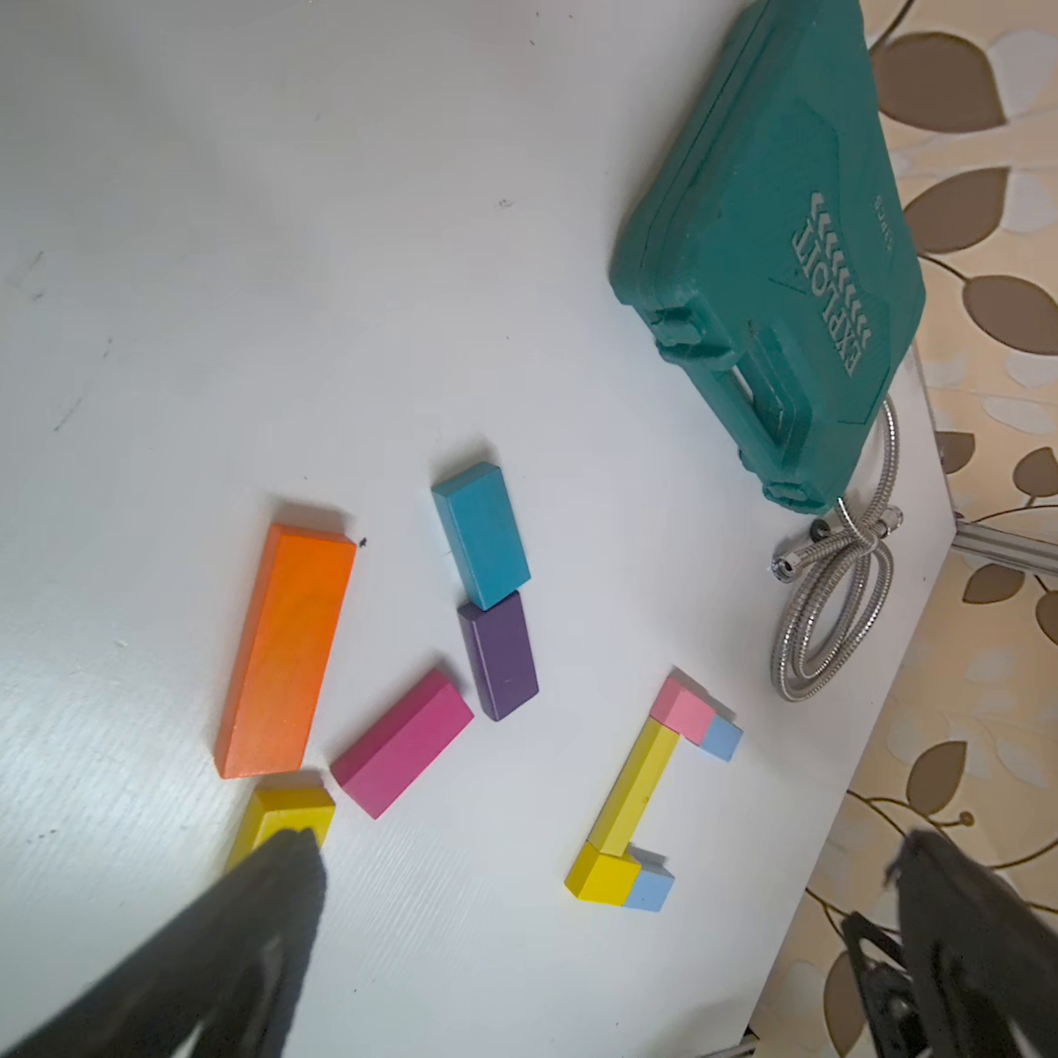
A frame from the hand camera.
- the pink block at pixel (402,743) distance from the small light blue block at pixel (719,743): 28.3 centimeters.
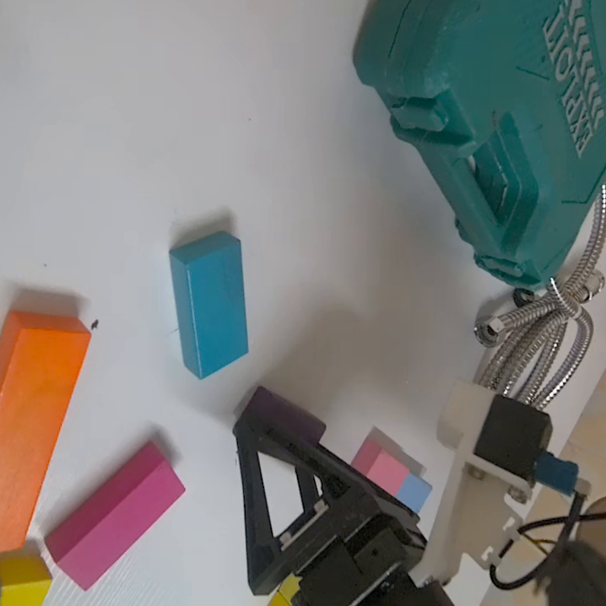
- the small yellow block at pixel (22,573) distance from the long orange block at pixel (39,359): 9.7 centimeters.
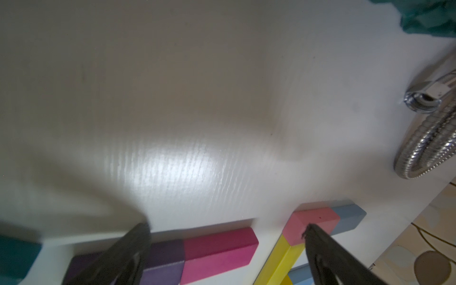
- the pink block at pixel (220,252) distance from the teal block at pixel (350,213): 16.6 centimeters.
